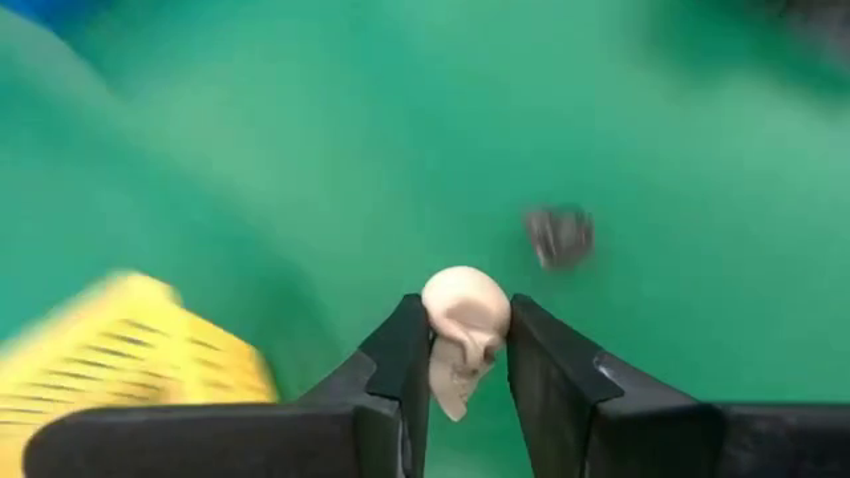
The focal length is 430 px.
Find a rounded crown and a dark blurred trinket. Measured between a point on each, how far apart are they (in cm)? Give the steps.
Rounded crown: at (468, 292), depth ≈ 10.1 cm
Dark blurred trinket: at (558, 235), depth ≈ 13.6 cm
Gap in the image plane ≈ 3.5 cm
Depth gap = 13.6 - 10.1 = 3.5 cm
Straight-line distance = sqrt(gap in the image plane^2 + depth gap^2) = sqrt(3.5^2 + 3.5^2) = 4.9 cm
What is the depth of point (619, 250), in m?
0.136
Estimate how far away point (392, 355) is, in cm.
7.4
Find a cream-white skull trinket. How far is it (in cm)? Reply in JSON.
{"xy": [464, 325], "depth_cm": 10.1}
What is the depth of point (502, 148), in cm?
15.6
